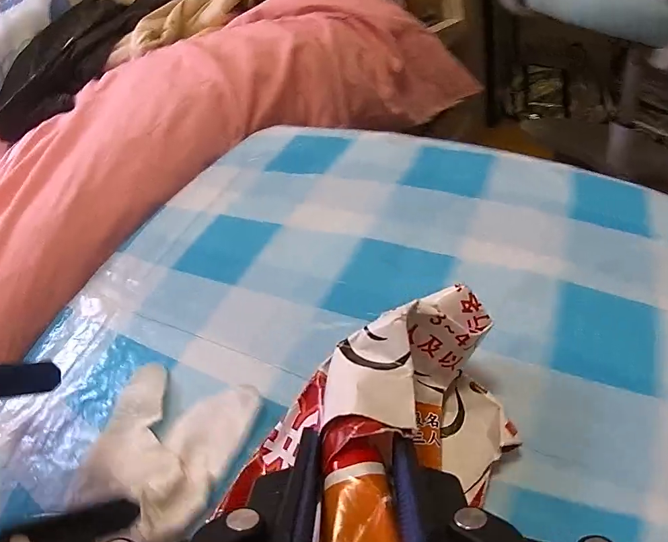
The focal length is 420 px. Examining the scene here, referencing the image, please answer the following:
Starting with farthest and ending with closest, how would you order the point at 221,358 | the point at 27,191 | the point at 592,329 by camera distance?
the point at 27,191
the point at 221,358
the point at 592,329

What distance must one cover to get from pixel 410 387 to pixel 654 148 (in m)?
1.264

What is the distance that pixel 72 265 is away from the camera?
306mm

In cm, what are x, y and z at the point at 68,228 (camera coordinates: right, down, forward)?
(-24.5, -4.9, 32.6)

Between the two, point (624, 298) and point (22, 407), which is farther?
point (22, 407)

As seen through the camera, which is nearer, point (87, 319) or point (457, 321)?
point (457, 321)

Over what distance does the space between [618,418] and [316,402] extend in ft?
0.394

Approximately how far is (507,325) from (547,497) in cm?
7.7

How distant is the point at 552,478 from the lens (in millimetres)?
119

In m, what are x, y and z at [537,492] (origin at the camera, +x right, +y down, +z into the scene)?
(0.072, 0.075, 0.117)

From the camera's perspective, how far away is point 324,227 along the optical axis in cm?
24.8

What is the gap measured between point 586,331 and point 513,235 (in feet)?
0.227

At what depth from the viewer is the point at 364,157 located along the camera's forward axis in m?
0.300

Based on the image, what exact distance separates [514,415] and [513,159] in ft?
0.637

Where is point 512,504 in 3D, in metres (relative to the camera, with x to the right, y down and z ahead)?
(0.062, 0.079, 0.116)

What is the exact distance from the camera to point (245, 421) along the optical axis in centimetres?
16.7

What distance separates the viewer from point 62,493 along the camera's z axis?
15.8 centimetres

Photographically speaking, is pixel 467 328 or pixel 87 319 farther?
pixel 87 319

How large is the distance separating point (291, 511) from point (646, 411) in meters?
0.147

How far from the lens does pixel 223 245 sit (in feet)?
0.862

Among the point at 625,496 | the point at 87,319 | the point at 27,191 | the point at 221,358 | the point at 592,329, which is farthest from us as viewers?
the point at 27,191

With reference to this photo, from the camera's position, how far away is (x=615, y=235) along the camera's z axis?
0.197 m

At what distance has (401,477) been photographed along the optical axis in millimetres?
84
